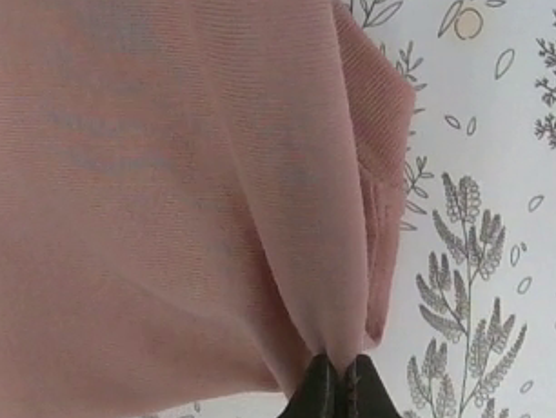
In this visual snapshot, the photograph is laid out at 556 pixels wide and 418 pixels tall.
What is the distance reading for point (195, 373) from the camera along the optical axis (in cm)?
17.4

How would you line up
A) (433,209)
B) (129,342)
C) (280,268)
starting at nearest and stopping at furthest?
(280,268) → (129,342) → (433,209)

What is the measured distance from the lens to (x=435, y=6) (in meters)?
0.179

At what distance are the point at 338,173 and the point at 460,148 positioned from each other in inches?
2.44

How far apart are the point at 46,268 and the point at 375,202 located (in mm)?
73

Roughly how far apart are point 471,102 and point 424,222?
3.4 cm

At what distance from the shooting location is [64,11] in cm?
14.6

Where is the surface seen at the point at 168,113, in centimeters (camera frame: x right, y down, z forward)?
(-2.2, -1.9, 15.0)

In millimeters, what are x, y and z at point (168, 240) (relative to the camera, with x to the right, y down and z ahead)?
(-23, 7, 157)

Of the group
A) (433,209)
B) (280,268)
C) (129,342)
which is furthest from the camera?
(433,209)

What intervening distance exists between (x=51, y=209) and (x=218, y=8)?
57mm

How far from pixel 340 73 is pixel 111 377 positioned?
0.090 metres

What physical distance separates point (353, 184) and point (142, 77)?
4.7 cm

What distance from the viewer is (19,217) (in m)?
0.157

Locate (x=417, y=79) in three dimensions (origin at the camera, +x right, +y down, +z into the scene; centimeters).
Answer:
(3.6, -3.3, 18.3)

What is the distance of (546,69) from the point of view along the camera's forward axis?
0.610 ft

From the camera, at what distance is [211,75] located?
142 millimetres

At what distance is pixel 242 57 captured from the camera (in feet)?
0.447

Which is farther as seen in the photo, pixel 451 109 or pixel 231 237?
pixel 451 109

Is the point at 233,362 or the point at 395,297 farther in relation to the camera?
the point at 395,297

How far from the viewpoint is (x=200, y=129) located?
0.150 meters

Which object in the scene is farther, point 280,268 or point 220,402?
point 220,402

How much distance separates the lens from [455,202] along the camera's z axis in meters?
0.193
